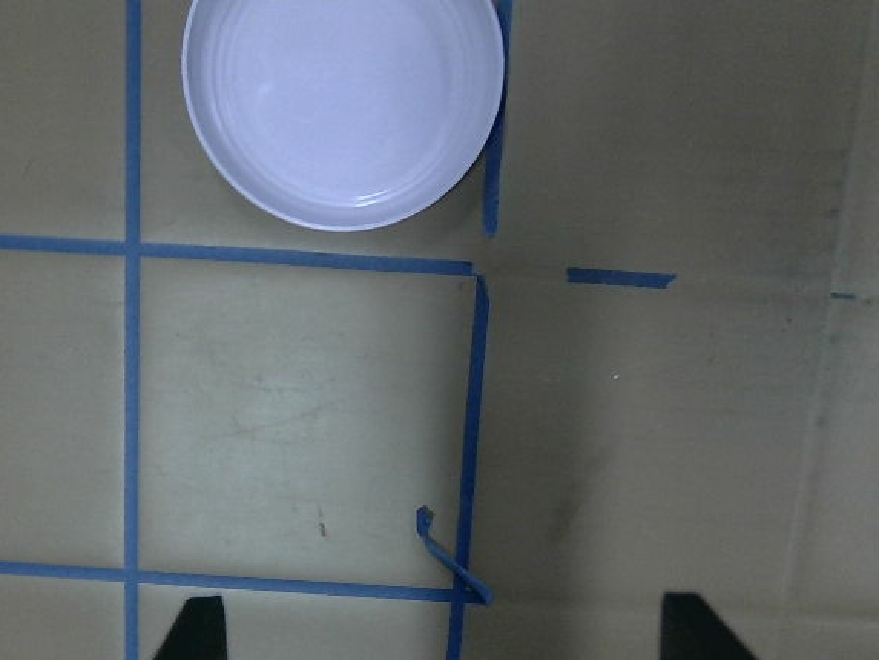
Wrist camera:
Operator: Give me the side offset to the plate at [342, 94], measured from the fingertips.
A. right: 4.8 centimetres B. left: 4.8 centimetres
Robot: B
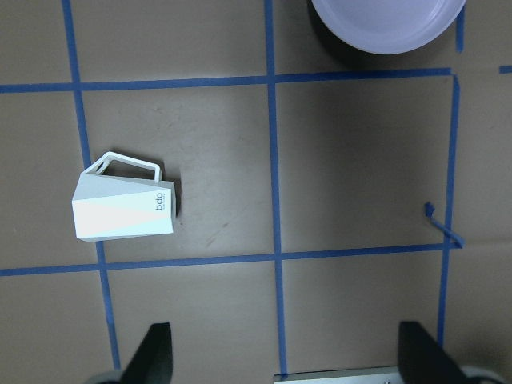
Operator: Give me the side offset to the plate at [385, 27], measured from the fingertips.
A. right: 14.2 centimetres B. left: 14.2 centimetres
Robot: A
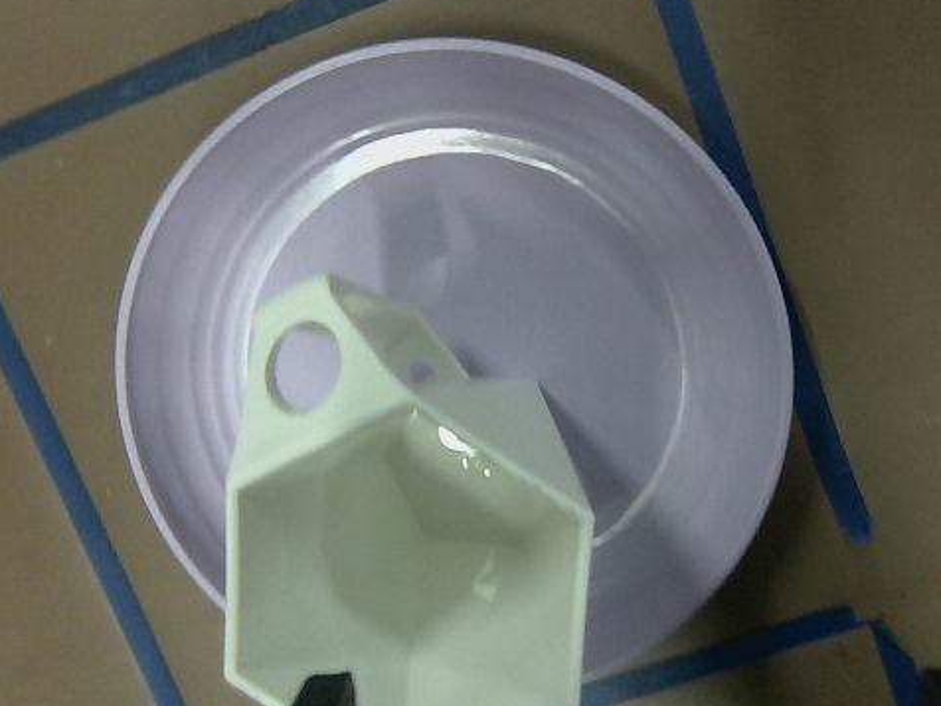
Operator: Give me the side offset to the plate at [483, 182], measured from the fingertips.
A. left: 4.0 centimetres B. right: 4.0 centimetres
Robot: A
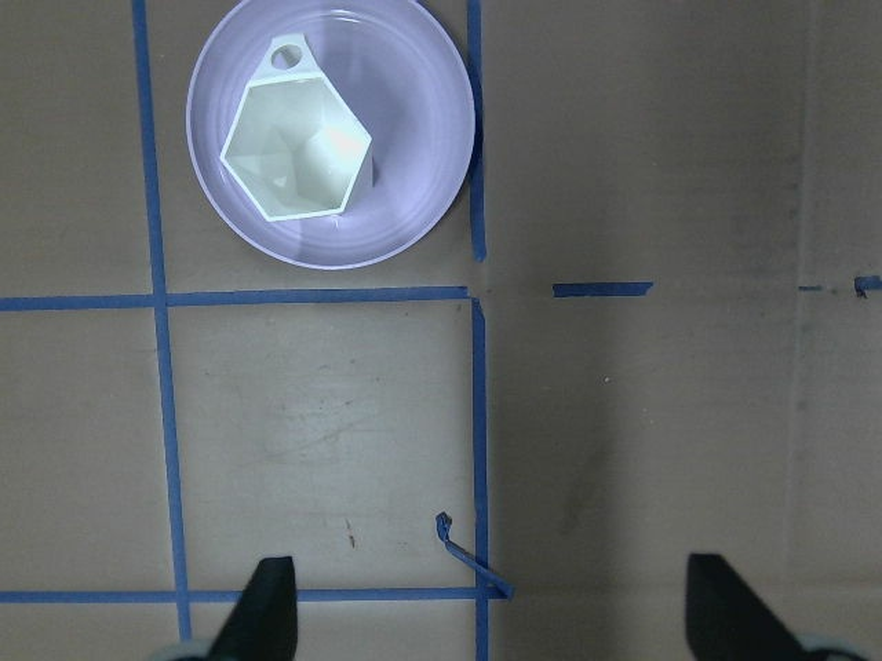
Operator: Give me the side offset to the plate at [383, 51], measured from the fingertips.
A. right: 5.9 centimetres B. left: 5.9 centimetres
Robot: B
